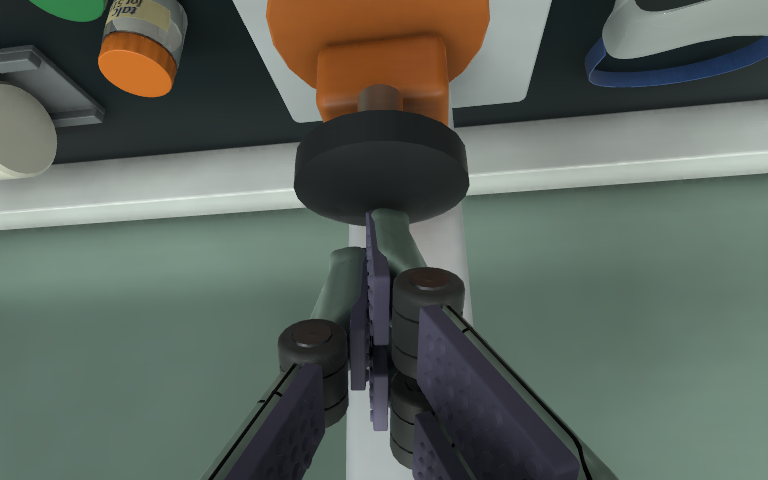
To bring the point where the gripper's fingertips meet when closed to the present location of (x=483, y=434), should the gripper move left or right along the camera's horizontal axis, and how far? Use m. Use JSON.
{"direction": "right", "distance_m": 0.019}

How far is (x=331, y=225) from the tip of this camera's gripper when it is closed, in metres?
0.462

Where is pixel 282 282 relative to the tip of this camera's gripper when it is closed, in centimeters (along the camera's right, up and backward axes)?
(-13.0, -4.0, -43.4)

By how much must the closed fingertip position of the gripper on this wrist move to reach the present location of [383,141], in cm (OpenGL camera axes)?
(0.4, 4.2, 1.8)

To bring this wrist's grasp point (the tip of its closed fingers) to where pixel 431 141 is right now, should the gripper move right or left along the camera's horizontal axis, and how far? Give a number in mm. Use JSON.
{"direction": "right", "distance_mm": 18}

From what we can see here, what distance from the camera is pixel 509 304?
0.516 meters

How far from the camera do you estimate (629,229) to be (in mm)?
532

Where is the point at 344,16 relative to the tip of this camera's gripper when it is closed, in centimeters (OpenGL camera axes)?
(-1.0, 9.8, -2.6)

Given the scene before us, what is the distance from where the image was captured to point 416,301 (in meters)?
0.082

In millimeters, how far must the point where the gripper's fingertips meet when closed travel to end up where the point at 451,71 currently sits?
108

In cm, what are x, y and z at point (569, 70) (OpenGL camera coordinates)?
(20.3, 18.5, -46.5)

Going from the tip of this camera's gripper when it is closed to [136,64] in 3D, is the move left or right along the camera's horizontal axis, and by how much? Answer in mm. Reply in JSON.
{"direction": "left", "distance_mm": 195}

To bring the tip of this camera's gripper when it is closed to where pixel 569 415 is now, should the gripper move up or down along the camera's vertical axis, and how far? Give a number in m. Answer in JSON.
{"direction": "down", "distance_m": 0.175}

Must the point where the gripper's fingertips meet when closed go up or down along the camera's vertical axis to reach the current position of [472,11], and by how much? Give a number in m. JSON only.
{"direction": "up", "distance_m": 0.099}

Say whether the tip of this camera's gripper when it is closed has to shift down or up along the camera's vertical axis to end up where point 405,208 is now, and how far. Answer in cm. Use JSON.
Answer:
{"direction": "up", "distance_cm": 2.7}

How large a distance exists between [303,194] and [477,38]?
94 mm

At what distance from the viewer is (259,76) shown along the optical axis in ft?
1.524

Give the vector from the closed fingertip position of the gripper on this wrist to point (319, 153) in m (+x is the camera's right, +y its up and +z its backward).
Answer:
(-0.013, 0.040, 0.013)

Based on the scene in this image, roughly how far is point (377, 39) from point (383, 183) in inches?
2.98
